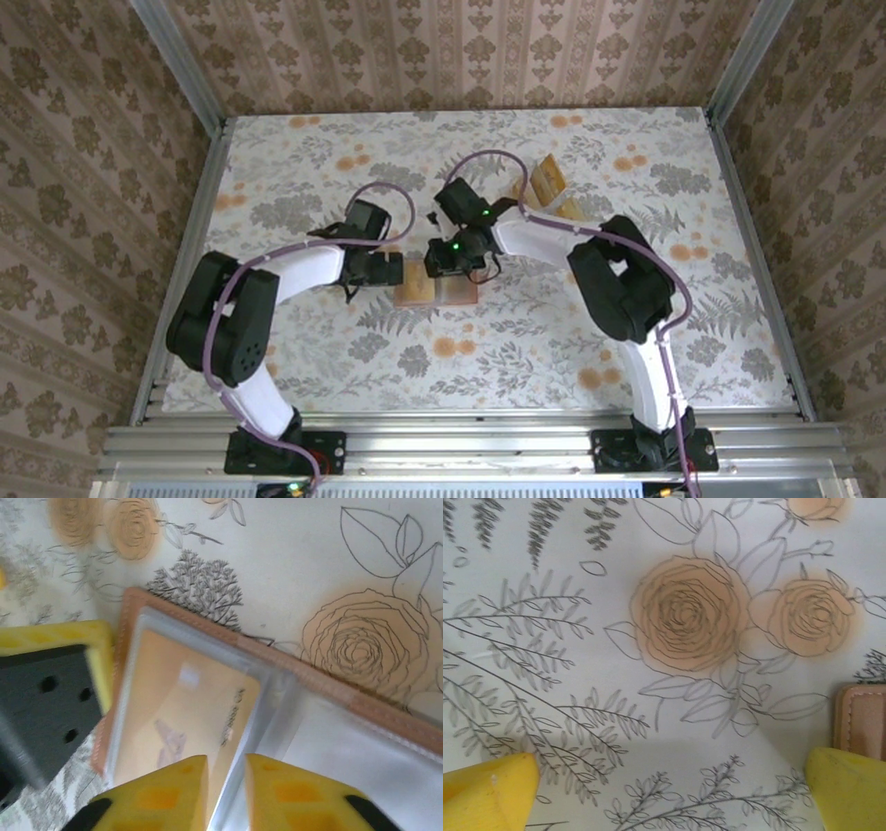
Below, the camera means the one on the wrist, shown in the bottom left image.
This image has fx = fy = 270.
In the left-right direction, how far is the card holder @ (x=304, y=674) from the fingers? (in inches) The sideways correction needed to align the end effector with the card holder @ (x=304, y=674) is 1.1 in right.
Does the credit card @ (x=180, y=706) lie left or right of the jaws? With respect to the fingers, the credit card @ (x=180, y=706) is located on the left.
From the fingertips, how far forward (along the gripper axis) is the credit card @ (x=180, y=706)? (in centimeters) The approach-axis offset between the TCP and the credit card @ (x=180, y=706) is 3.3 cm.
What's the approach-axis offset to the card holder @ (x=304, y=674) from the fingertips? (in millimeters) Depth-wise, along the approach, the card holder @ (x=304, y=674) lies in front of the fingers by 14 mm.
